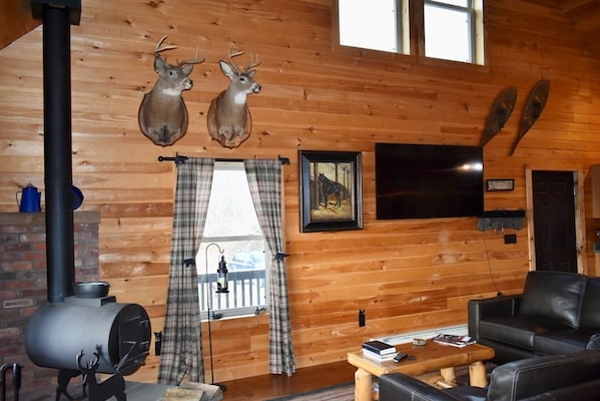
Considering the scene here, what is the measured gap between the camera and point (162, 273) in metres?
4.19

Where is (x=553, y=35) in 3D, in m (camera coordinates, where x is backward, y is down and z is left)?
(-6.29, -2.22, -3.41)

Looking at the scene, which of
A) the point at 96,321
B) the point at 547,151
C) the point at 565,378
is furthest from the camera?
the point at 547,151

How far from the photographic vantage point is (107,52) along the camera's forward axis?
13.2ft

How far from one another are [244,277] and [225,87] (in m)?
1.85

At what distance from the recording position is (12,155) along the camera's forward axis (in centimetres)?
372

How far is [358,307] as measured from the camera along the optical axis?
500cm

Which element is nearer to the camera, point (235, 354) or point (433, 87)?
point (235, 354)

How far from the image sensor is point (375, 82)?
516cm

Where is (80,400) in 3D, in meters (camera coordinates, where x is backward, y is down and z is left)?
(-2.79, 1.20, 1.31)

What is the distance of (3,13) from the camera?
309cm

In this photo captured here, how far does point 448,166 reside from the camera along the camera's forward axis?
5.48 metres

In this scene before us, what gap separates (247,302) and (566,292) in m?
3.03

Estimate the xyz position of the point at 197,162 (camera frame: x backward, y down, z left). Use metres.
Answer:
(-4.27, -0.34, 0.94)

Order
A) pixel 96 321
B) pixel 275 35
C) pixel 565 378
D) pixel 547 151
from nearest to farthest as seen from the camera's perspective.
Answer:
1. pixel 565 378
2. pixel 96 321
3. pixel 275 35
4. pixel 547 151

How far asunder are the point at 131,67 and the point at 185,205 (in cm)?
130

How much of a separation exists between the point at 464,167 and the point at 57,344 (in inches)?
180

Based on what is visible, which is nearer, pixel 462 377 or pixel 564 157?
pixel 462 377

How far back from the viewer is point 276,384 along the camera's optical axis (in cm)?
424

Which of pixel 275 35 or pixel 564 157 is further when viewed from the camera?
pixel 564 157

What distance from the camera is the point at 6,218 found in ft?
10.8

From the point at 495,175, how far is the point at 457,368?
8.48 feet

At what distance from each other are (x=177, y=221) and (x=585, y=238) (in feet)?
18.1
